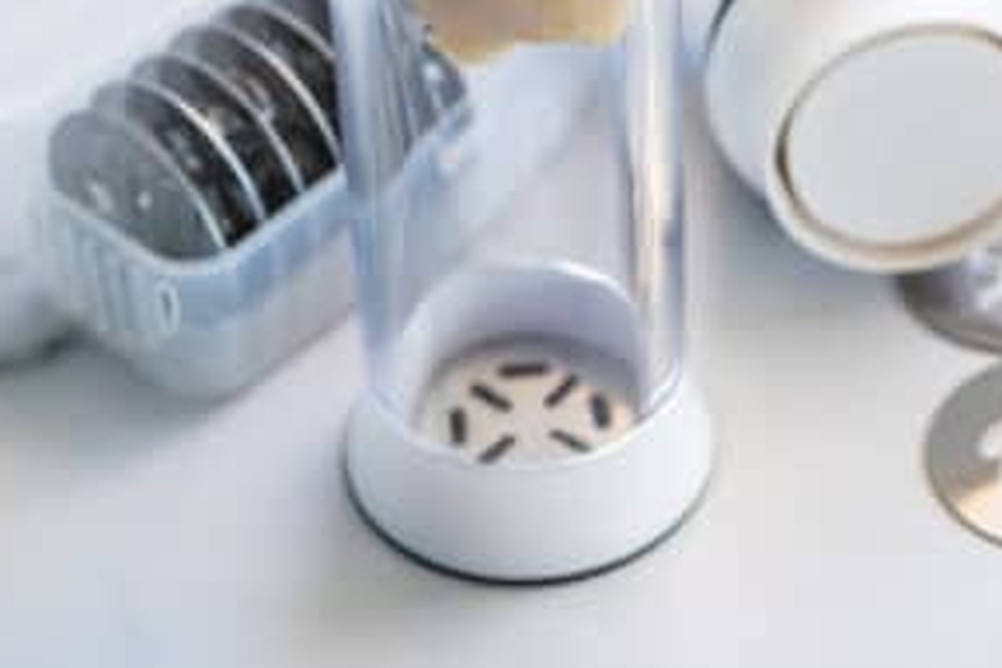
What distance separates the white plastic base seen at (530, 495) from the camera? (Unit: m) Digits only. 0.774
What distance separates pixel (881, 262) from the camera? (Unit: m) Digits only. 0.817
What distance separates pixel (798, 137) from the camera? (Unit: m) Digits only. 0.802
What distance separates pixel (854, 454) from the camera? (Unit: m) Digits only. 0.803
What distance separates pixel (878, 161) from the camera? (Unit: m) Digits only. 0.805
